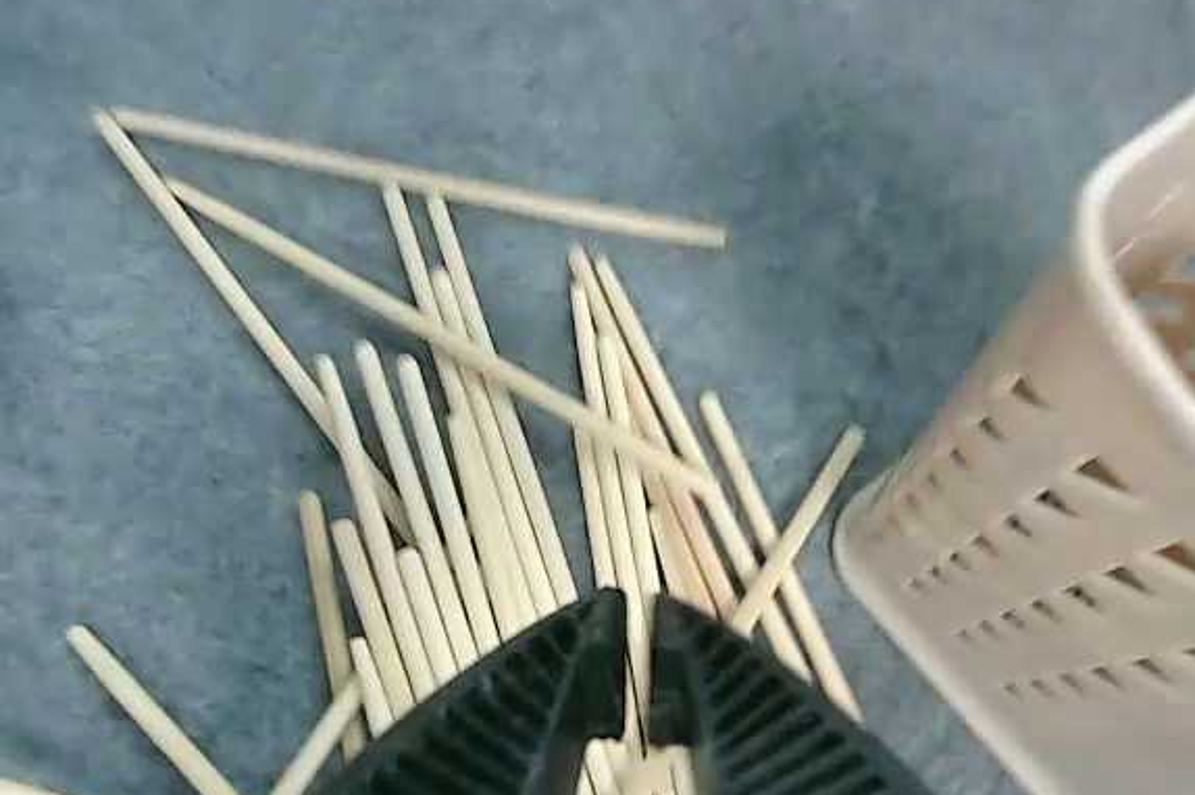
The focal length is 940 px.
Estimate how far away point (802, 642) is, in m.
0.245
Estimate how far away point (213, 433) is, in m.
0.257
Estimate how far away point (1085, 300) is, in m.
0.113
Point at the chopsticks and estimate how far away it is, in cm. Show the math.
Location: (419, 182)
Endpoints: (106, 117), (723, 241)
Size in pixels = sqrt((723 - 106)**2 + (241 - 117)**2) = 629 px
Real size ~ 19.3 cm
Depth = focal length * real size / size in pixels = 940 * 19.3 / 629 = 28.8 cm
